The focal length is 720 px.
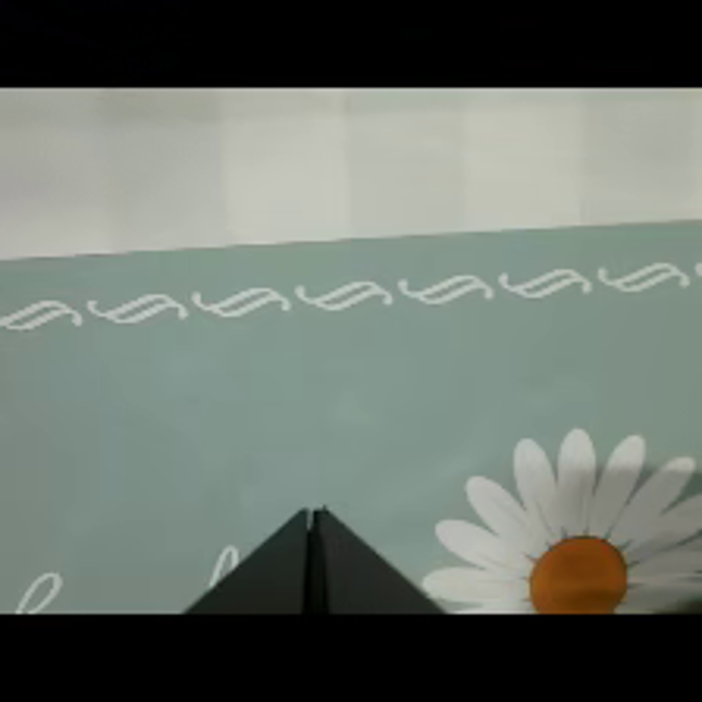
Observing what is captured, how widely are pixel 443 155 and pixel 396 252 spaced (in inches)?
1.46

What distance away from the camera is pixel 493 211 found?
25.9 centimetres

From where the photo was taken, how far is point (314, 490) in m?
0.277

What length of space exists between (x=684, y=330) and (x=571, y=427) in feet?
0.184

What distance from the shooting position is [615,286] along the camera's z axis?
0.269m

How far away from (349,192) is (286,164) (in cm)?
2.4

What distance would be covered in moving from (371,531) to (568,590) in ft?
0.270

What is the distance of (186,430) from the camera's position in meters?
0.268

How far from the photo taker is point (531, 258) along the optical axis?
0.265 m

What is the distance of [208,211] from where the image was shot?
9.98 inches

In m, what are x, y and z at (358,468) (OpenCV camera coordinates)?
(0.021, 0.030, 0.276)

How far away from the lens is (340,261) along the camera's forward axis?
261mm

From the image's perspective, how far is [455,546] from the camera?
0.283 meters

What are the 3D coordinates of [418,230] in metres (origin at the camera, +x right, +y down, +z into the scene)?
(0.041, -0.058, 0.260)

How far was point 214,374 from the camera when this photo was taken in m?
0.265

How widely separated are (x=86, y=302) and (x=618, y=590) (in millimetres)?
228

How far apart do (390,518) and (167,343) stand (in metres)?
0.109

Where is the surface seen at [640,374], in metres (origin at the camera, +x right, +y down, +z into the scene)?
(0.129, -0.006, 0.277)
